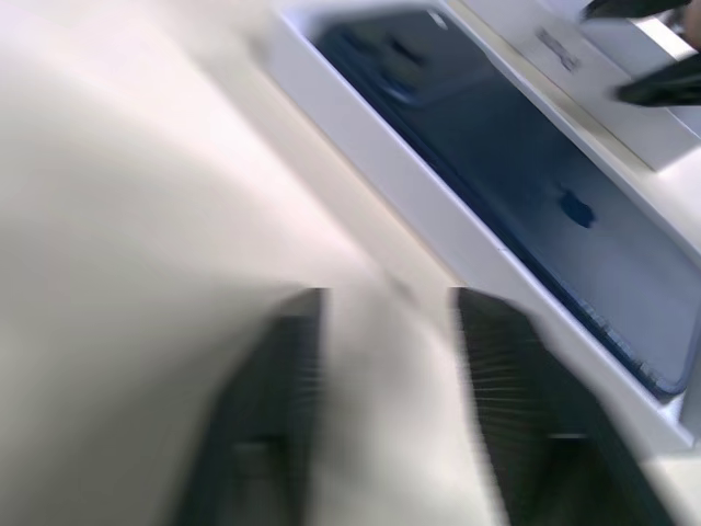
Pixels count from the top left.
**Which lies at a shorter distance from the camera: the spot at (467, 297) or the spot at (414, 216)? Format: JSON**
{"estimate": "spot at (467, 297)"}

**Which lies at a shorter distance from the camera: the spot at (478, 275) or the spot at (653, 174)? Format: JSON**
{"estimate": "spot at (478, 275)"}

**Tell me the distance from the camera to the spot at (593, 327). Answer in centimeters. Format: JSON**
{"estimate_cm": 12.1}

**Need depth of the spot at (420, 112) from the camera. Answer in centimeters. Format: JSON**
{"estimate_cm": 13.4}

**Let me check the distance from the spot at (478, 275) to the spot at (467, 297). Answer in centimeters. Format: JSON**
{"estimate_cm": 2.0}

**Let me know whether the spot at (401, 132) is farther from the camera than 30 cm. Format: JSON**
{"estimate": false}

